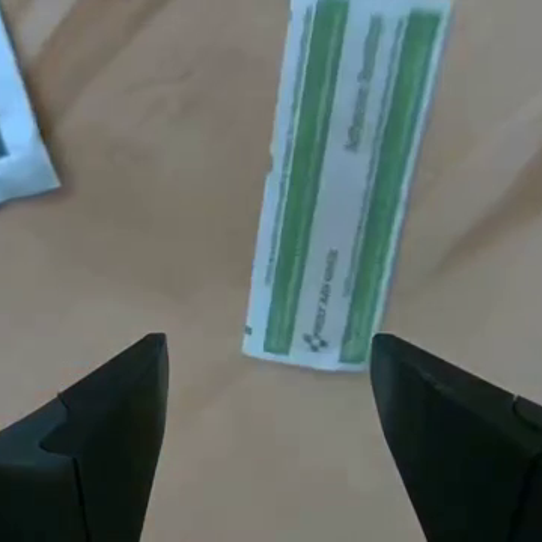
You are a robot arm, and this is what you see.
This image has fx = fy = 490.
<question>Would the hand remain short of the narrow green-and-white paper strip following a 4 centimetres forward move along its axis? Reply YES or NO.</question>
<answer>NO.</answer>
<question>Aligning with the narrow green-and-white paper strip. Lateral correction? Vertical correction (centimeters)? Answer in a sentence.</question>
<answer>You'd go 1.8 centimetres to the right and 3.5 centimetres up.</answer>
